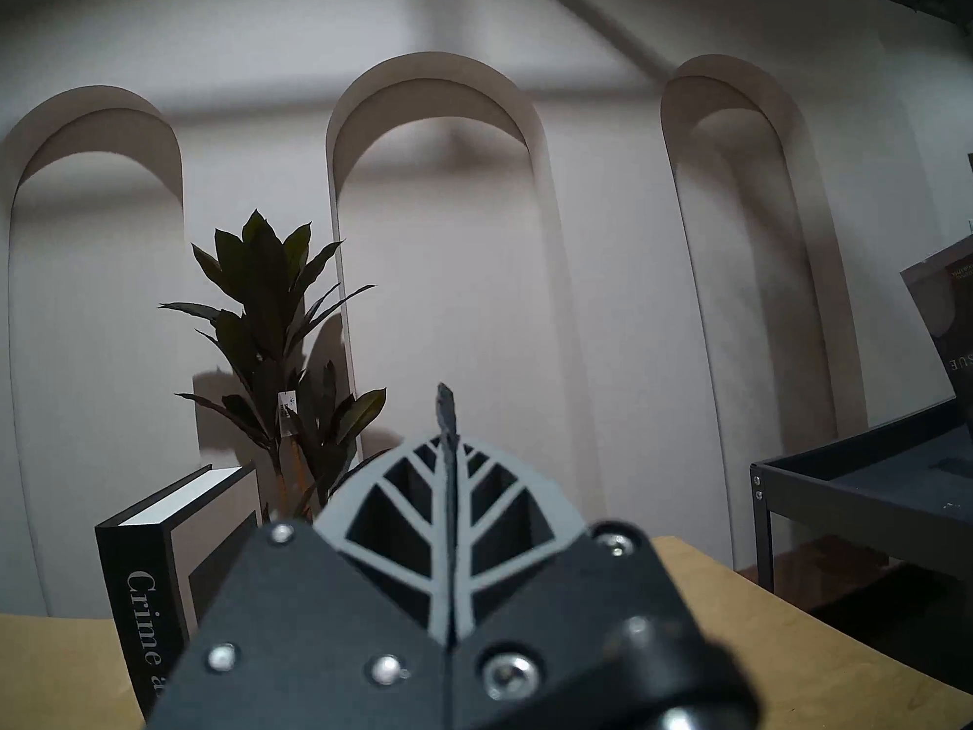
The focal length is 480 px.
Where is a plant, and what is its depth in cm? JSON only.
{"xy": [266, 272], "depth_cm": 123.7}
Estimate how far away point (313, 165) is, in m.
1.596
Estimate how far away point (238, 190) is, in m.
1.548
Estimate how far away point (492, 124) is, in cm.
191.6
